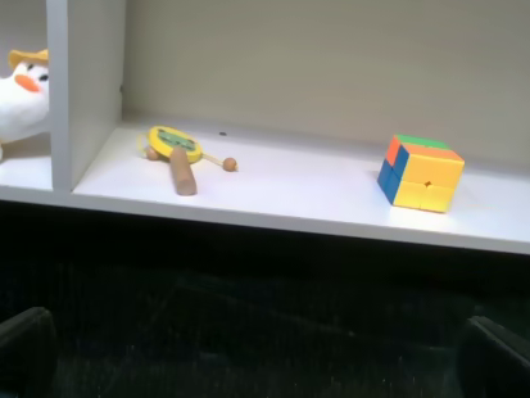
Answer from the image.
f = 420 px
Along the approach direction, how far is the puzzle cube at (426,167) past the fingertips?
The puzzle cube at (426,167) lies ahead of the gripper tips, along the gripper axis, by 9.6in.
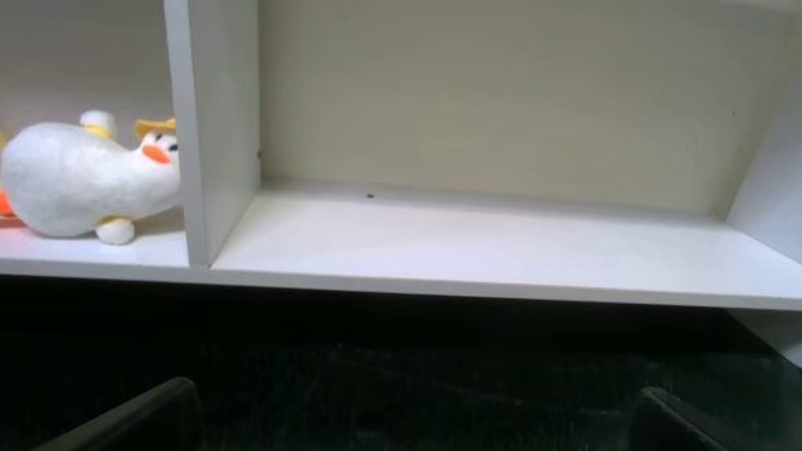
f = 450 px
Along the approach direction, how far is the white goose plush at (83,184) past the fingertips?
The white goose plush at (83,184) lies ahead of the gripper tips, along the gripper axis, by 7.1in.
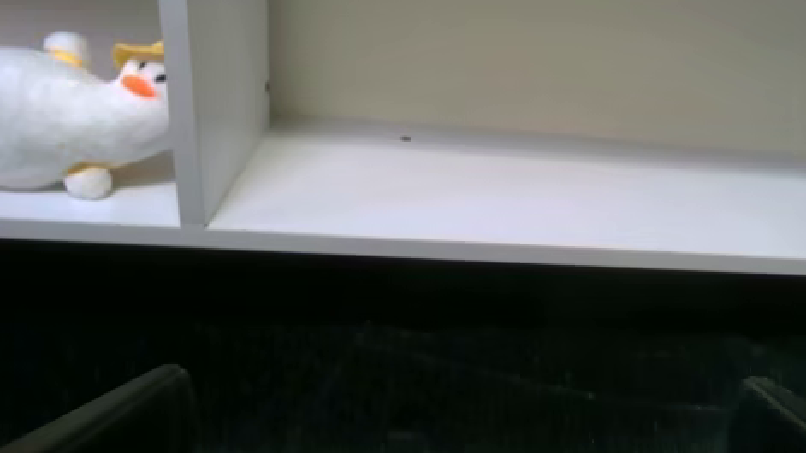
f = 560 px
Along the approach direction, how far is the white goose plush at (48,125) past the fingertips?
The white goose plush at (48,125) lies ahead of the gripper tips, along the gripper axis, by 7.1in.
